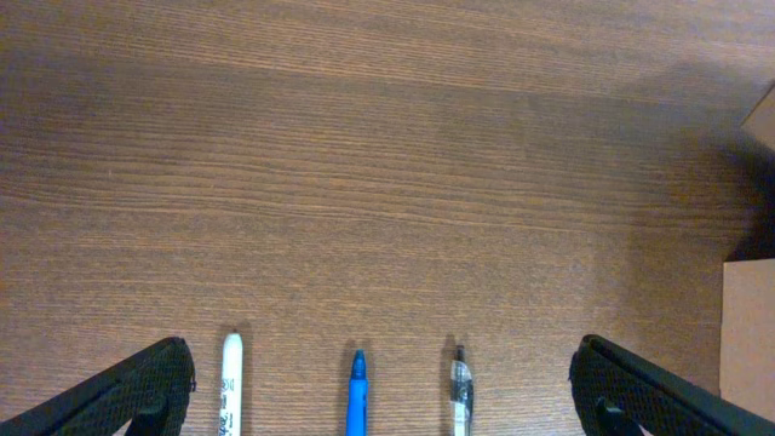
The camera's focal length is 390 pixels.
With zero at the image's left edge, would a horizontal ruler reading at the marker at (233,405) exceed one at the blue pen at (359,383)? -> no
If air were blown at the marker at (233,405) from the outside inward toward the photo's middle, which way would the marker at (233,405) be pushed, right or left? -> right
